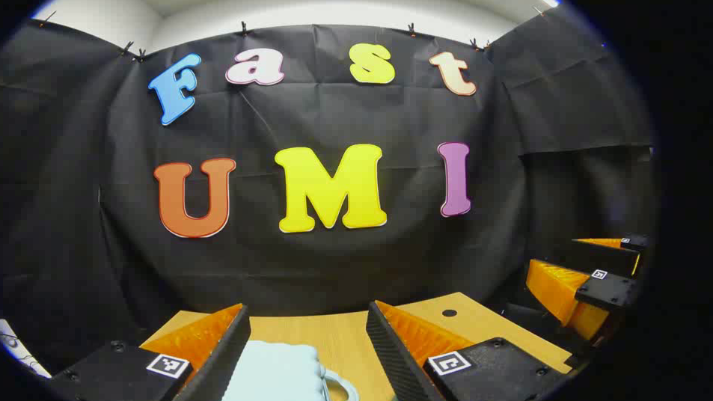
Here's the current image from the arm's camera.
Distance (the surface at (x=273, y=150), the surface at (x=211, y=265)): 46 cm
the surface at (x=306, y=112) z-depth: 69 cm
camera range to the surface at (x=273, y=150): 67 cm
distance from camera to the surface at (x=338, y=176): 70 cm
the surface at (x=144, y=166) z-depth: 56 cm
